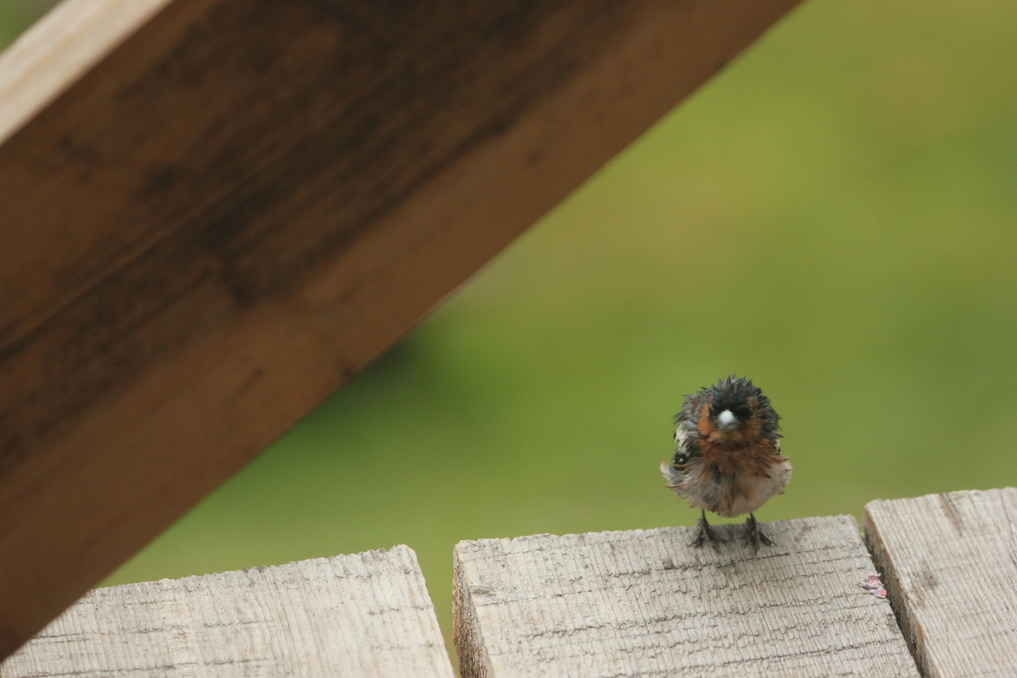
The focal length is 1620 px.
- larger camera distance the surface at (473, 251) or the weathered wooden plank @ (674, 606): The weathered wooden plank @ (674, 606)
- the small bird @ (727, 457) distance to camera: 73.5 centimetres
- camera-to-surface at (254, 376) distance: 40.6 centimetres
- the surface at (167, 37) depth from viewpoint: 37.5 centimetres
